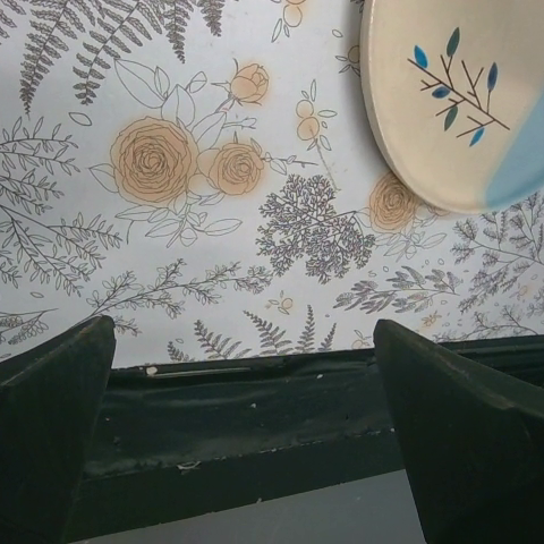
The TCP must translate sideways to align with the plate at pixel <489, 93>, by 137 mm to the right.
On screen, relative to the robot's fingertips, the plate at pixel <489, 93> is higher.
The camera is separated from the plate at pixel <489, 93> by 249 mm.
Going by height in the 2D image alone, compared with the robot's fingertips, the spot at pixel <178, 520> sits lower.
